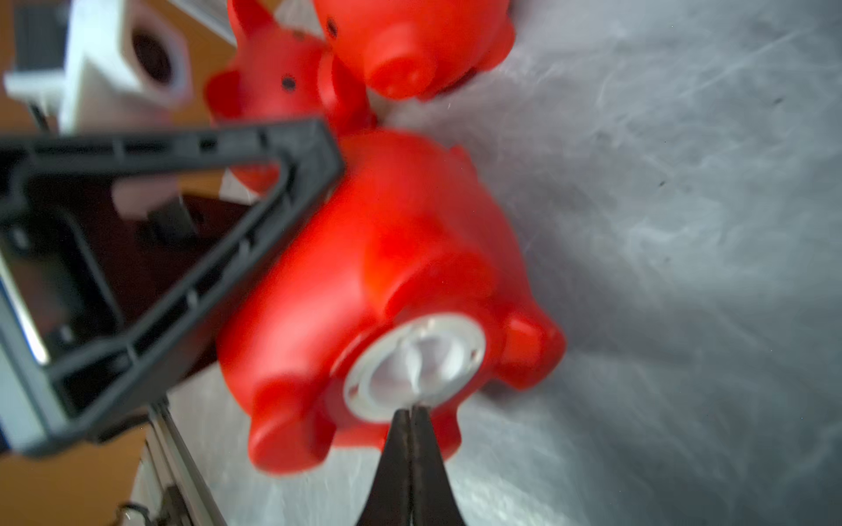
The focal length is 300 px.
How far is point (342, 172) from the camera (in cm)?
7.4
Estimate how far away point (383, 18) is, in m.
0.128
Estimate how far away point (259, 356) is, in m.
0.074
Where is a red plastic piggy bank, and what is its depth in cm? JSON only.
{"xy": [410, 46], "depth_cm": 13.3}
